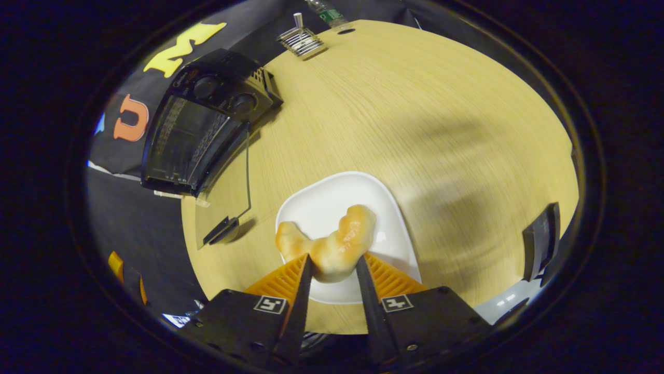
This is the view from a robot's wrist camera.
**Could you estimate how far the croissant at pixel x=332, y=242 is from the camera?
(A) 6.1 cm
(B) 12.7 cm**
B

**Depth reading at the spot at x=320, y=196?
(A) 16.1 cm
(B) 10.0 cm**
A

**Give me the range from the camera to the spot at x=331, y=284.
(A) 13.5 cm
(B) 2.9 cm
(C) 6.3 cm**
A

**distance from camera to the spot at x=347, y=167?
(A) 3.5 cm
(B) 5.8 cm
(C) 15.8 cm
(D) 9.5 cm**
C

